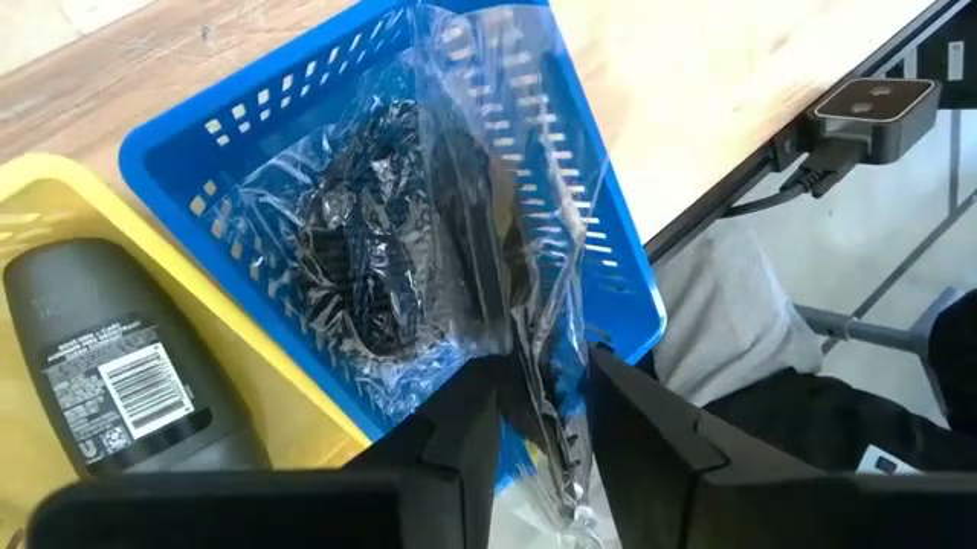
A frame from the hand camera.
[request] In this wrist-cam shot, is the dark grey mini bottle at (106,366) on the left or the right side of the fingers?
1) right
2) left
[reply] 2
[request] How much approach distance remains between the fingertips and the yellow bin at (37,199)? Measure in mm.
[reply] 6 mm
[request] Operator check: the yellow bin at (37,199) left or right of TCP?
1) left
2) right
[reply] 1
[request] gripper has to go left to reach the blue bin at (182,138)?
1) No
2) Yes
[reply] 2
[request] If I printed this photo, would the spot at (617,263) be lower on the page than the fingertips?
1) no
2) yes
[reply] 1
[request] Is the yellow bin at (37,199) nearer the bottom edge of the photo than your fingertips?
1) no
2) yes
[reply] 1
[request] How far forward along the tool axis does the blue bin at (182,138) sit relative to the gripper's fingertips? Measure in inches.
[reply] 0.6 in
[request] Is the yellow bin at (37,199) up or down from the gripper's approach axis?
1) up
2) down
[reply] 1
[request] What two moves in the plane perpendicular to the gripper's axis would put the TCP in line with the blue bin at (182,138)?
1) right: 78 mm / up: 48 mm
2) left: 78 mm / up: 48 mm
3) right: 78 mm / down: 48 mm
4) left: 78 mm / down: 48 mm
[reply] 2
